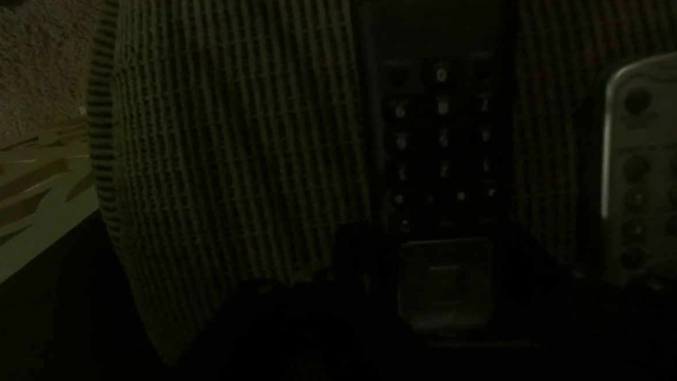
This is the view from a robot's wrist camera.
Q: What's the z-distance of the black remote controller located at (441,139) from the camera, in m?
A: Approximately 0.135m.
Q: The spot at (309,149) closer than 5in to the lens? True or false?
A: false
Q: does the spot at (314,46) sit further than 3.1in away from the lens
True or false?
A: true
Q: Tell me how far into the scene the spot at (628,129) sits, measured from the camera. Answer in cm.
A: Approximately 13.6cm.
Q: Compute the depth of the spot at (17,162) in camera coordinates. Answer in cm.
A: Depth: 41.5cm.
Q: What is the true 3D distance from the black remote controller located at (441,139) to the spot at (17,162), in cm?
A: approx 44.0cm
